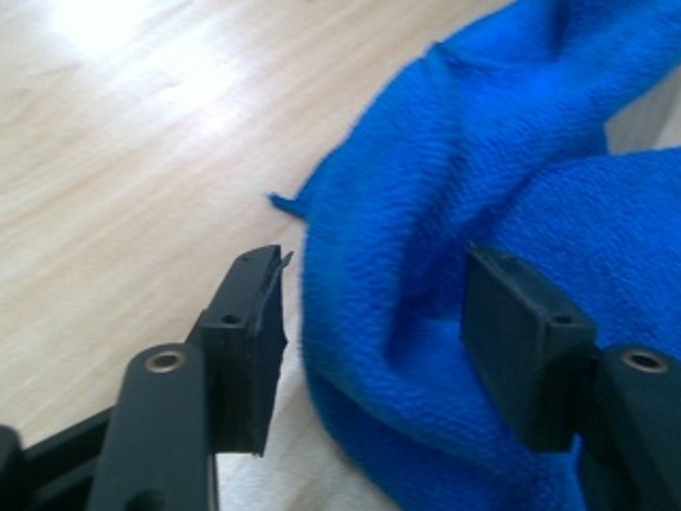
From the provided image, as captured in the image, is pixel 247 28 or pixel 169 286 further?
pixel 247 28

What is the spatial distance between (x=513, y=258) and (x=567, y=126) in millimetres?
54

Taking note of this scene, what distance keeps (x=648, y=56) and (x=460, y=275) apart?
0.092 metres

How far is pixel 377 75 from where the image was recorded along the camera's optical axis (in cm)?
20.5

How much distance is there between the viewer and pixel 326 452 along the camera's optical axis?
118 mm

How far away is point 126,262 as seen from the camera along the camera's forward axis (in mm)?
152

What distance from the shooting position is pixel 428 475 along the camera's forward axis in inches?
4.26

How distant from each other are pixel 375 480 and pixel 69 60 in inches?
9.06

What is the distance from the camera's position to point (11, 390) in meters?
0.128

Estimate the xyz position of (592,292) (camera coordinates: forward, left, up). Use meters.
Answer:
(0.102, -0.055, -0.008)

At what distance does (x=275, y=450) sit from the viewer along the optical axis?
0.389 ft

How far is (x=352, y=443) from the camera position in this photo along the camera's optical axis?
0.375 ft

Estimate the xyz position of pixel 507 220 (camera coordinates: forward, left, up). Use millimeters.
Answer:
(109, -39, 8)

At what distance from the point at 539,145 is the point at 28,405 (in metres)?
0.156

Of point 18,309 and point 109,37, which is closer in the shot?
point 18,309

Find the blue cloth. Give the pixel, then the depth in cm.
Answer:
(556, 213), 12.0 cm

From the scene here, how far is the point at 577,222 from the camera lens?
0.118 meters

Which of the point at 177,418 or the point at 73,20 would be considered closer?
the point at 177,418
